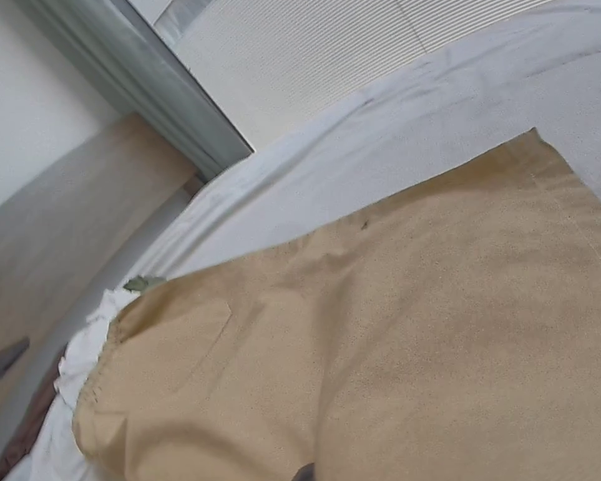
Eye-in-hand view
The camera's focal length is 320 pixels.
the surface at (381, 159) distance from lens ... 0.367 m.
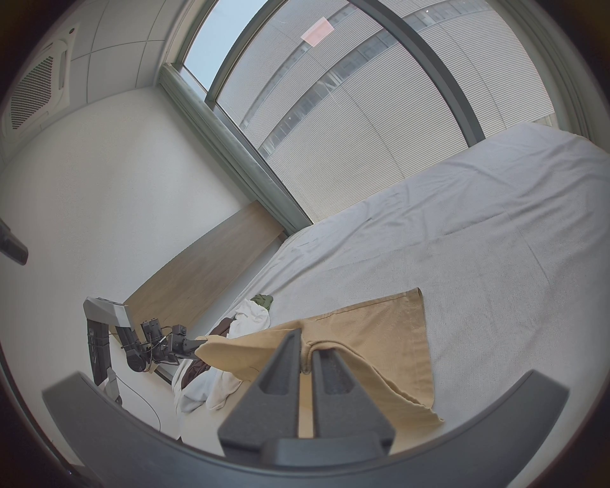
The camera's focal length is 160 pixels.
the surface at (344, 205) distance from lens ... 1.278 m.
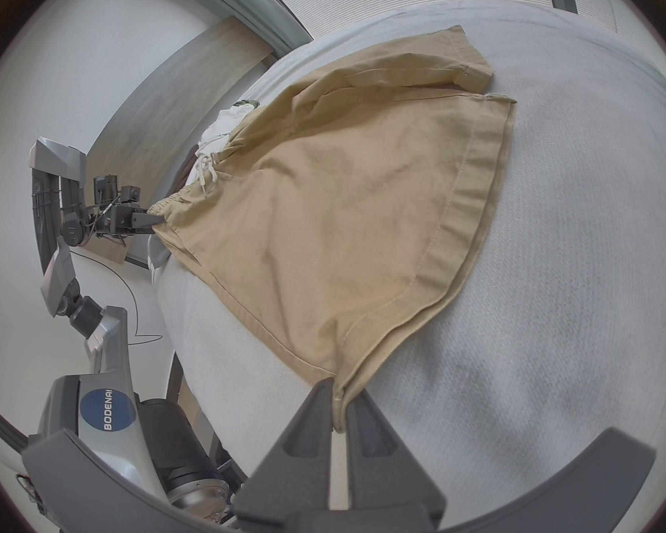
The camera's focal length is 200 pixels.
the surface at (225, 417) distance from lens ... 0.138 m.
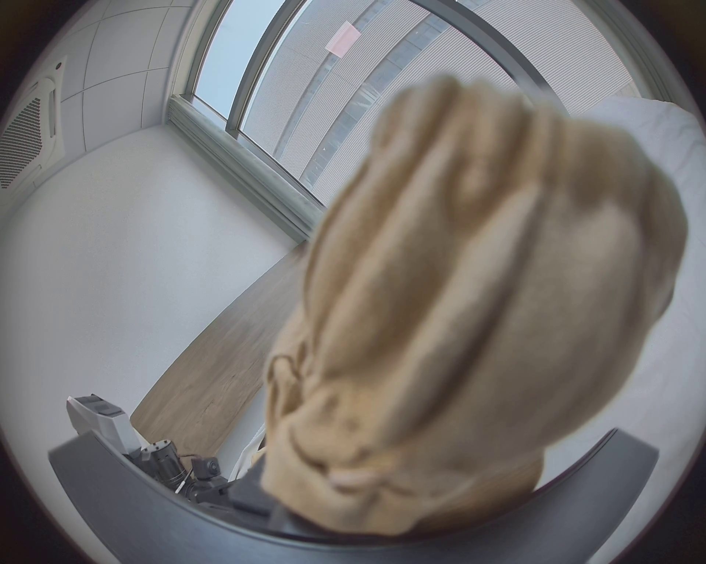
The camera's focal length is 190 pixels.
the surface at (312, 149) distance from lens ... 1.158 m.
